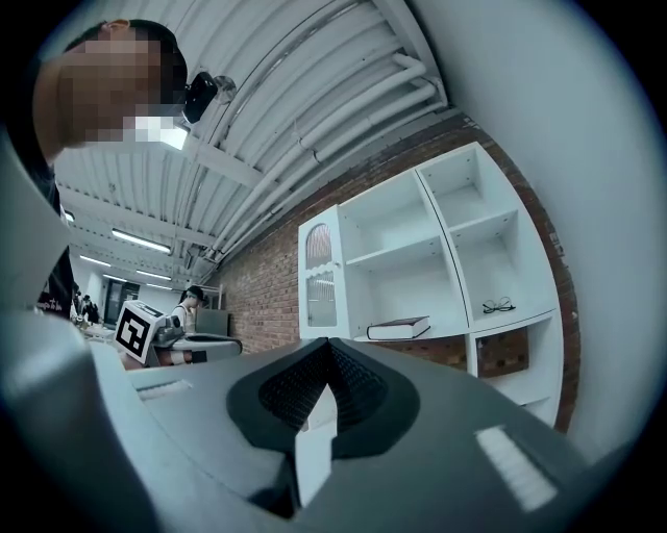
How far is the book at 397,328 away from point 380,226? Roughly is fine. roughly 60 cm
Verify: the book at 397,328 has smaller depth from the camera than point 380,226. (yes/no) yes
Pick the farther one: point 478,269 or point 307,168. point 307,168
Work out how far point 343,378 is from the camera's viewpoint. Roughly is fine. roughly 8 cm
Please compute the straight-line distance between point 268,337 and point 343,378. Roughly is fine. roughly 167 cm
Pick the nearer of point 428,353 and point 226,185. point 428,353
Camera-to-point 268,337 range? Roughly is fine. roughly 145 cm
